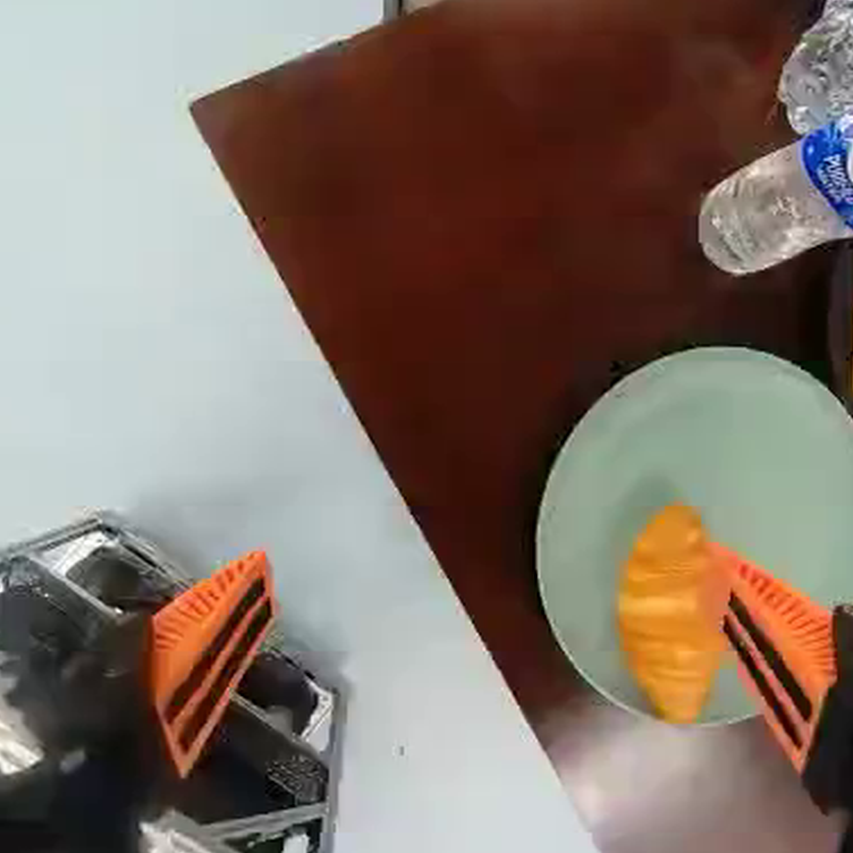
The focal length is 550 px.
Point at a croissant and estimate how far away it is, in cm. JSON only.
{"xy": [674, 586], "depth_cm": 34.2}
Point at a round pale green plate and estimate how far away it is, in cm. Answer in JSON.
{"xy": [724, 432], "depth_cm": 38.0}
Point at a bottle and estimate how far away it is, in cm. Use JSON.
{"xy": [845, 60], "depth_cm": 33.0}
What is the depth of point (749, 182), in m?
0.32
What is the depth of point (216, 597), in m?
0.15
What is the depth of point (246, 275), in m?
1.02
